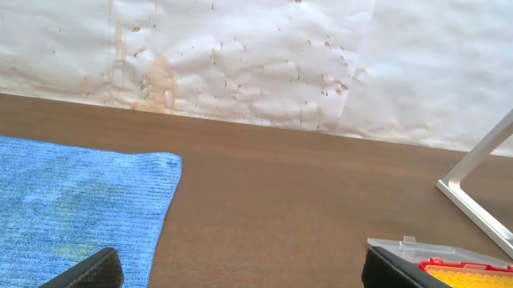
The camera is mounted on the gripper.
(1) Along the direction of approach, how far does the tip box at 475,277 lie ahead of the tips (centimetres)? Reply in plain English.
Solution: Something like 12.4 cm.
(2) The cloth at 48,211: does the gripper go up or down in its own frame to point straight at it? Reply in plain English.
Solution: Shift down.
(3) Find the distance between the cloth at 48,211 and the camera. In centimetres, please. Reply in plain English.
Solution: Around 32.2 cm.
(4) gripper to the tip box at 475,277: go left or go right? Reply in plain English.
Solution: Right, as far as I can tell.
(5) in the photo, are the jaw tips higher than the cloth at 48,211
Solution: No.
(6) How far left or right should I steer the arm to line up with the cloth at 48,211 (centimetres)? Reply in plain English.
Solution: About 22.5 cm to the left.
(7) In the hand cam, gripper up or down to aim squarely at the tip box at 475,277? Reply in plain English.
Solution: Needs to go down.
